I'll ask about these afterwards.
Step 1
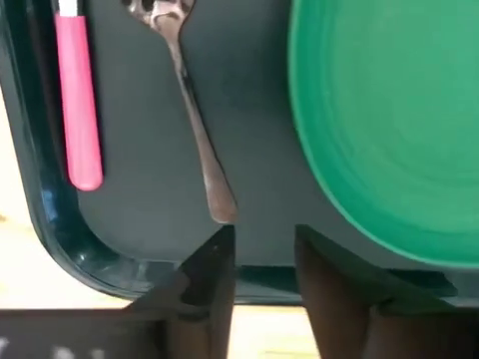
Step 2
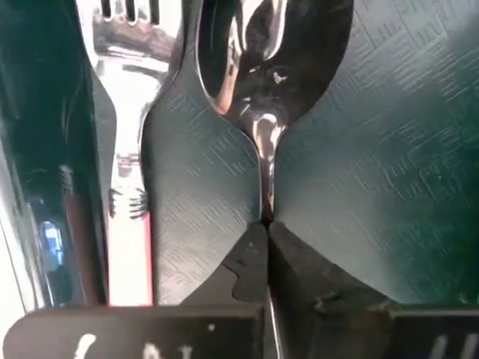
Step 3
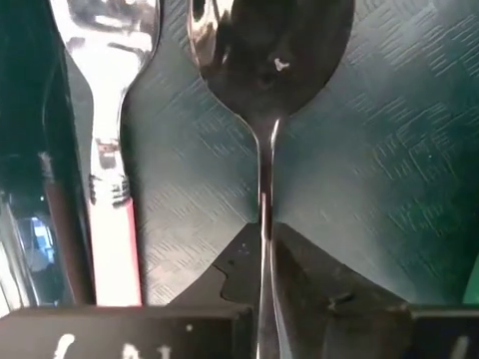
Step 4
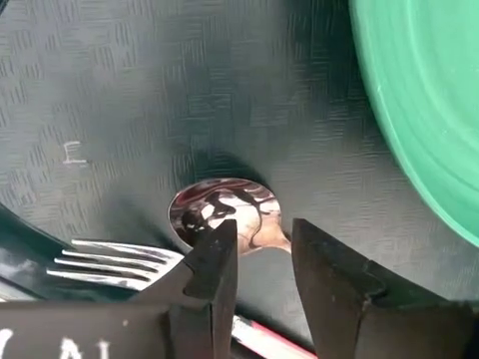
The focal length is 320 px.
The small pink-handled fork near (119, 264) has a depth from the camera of 14.7 cm.
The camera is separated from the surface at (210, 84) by 12.7 cm.
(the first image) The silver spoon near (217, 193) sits 21.8 cm from the camera.
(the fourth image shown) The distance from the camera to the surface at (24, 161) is 12.9 cm.
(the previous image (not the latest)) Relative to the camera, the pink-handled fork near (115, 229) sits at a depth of 11.0 cm.
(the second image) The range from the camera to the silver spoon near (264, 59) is 8.9 cm.
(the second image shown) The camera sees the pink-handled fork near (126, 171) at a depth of 10.6 cm.
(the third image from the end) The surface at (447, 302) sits 13.5 cm from the camera.
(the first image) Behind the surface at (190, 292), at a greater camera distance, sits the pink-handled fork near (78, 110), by 11.9 cm.
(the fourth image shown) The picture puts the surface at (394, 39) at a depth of 12.4 cm.
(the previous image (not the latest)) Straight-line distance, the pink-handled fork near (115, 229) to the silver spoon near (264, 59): 7.3 cm.
